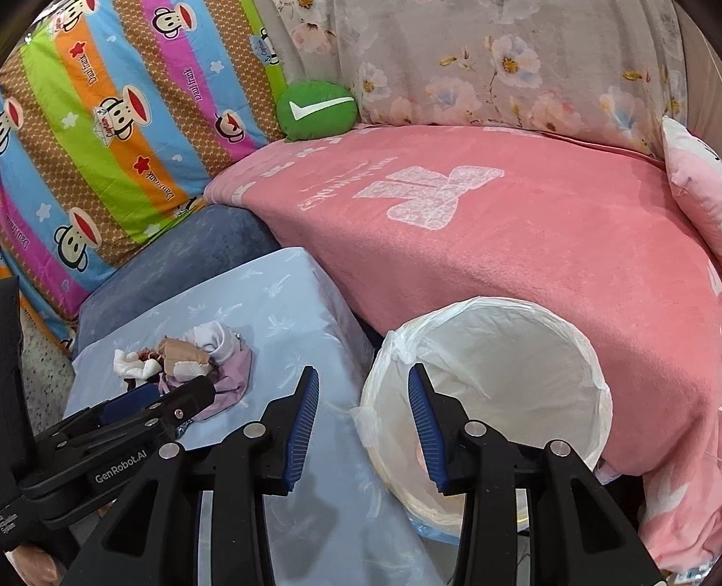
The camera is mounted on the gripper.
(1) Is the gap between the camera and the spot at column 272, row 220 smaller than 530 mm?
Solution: No.
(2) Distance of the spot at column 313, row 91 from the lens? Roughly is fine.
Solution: About 1045 mm.
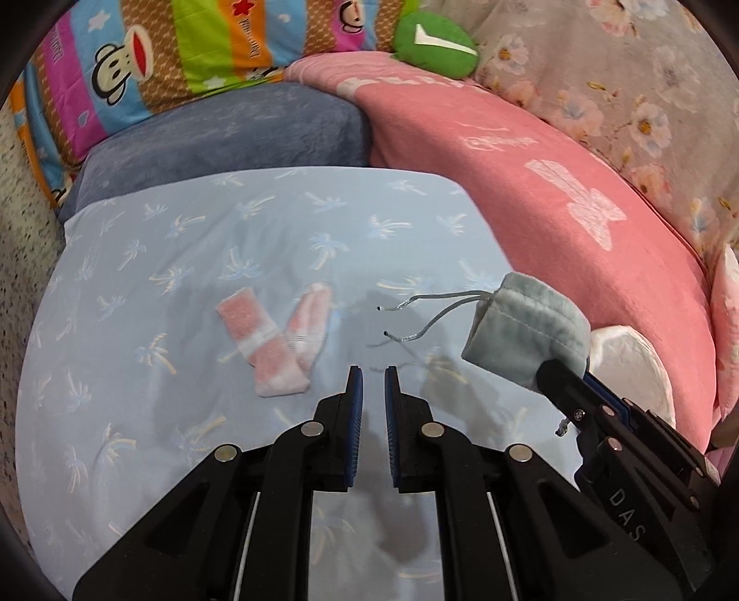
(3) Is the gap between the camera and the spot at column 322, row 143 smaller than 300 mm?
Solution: No.
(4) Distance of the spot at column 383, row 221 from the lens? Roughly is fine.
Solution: About 330 mm.
